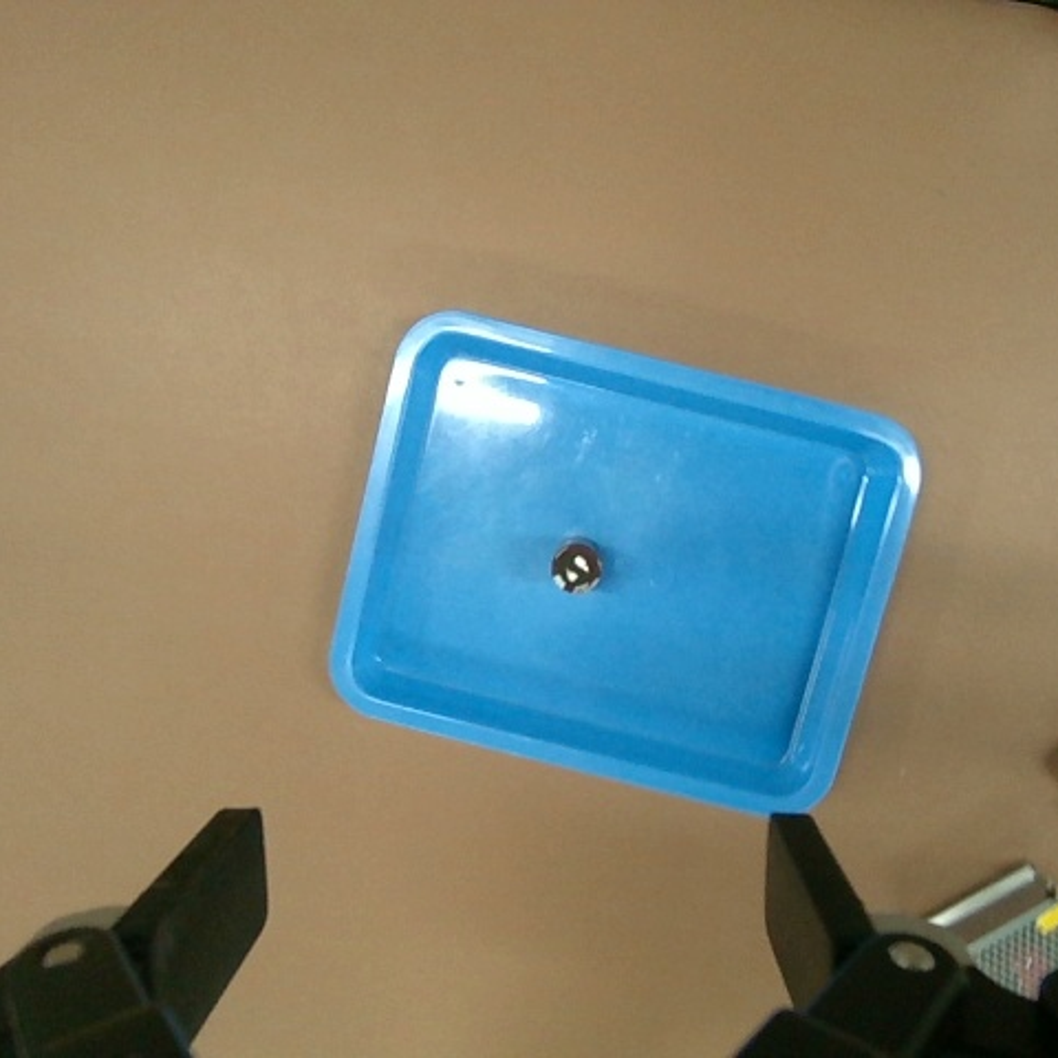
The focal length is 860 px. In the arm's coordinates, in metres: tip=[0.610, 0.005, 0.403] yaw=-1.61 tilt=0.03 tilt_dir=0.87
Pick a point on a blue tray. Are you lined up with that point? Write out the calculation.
Blue tray: pixel (746, 508)
Spot straight below the gripper: (569, 590)
Gap right in the picture ≈ 0.116 m
Gap up in the picture ≈ 0.052 m
Picture right, in the arm's axes = (cos(yaw), sin(yaw)) = (cos(-1.61), sin(-1.61)) = (-0.039, -0.999)
Picture up, in the arm's axes = (-sin(yaw), cos(yaw)) = (0.999, -0.039)
Move = gap right × picture right + gap up × picture up = 0.116 × (-0.039, -0.999) + 0.052 × (0.999, -0.039) = (0.047, -0.118) m
Goal = tip + move = (0.610, 0.005) + (0.047, -0.118) = (0.657, -0.113) m
Distance to move = √(0.047² + (-0.118)²) = 0.127 m
Lined up (within 0.02 m)? 0.127 ≥ 0.02, so no
